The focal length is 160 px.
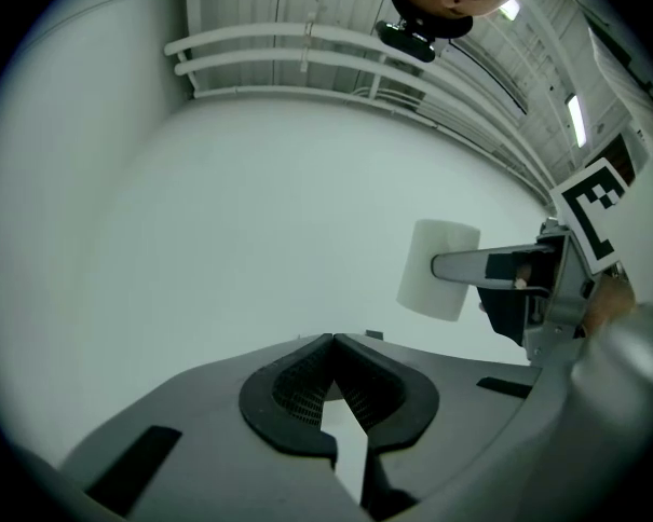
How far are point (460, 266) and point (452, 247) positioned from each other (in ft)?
0.097

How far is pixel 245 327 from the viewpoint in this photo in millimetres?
361

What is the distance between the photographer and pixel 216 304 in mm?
362

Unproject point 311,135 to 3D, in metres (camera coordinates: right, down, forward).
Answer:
(-0.074, -0.610, 0.667)

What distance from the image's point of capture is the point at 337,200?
1.791ft

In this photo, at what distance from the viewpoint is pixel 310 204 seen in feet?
1.697

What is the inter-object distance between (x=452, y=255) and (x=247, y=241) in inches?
18.12

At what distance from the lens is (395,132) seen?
0.859 m

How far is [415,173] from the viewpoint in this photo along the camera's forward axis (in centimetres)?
71.1

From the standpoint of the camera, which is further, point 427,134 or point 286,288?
point 427,134

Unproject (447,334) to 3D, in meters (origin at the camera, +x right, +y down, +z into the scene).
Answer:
(0.407, 0.253, 0.453)

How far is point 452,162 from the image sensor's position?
0.877m

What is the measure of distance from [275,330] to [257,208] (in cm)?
36.2

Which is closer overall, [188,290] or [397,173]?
[188,290]

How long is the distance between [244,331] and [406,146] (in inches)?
47.26

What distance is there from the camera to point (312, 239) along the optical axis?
18.68 inches

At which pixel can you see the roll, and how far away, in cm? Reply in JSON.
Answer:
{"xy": [420, 275], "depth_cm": 16.1}

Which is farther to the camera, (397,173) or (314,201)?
(397,173)
